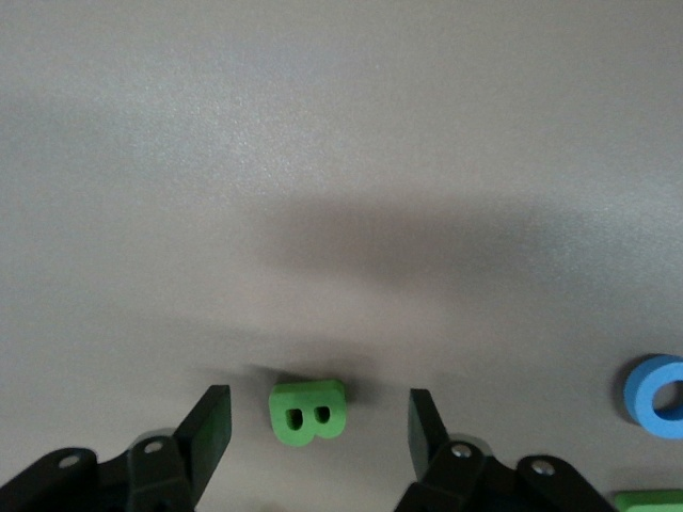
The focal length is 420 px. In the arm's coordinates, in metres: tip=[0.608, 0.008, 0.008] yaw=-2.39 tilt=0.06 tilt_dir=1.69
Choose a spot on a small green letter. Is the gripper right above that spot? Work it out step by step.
Small green letter: pixel (306, 410)
Where the gripper would land: (319, 411)
Offset right in the image ~ -0.006 m
Offset up in the image ~ 0.000 m
Image right, in the arm's axes = (cos(yaw), sin(yaw)) = (cos(-2.39), sin(-2.39)) = (-0.731, -0.683)
Image up, in the arm's axes = (-sin(yaw), cos(yaw)) = (0.683, -0.731)
Move = offset right * image right + offset up * image up = -0.006 * (-0.731, -0.683) + 0.000 * (0.683, -0.731) = (0.004, 0.004) m
Target = tip + move = (0.608, 0.008) + (0.004, 0.004) = (0.612, 0.012) m
Distance to move = sqrt(0.004**2 + 0.004**2) = 0.006 m
Lined up (within 0.02 m)? 0.006 < 0.02, so yes
